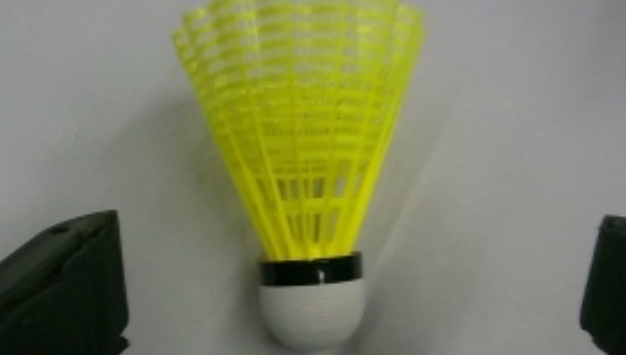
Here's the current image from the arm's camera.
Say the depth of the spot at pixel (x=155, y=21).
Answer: About 167 mm.
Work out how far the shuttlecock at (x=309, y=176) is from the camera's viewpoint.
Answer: About 115 mm.
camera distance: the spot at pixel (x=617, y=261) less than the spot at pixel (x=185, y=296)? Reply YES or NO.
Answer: YES.
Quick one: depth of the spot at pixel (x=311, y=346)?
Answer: About 118 mm.
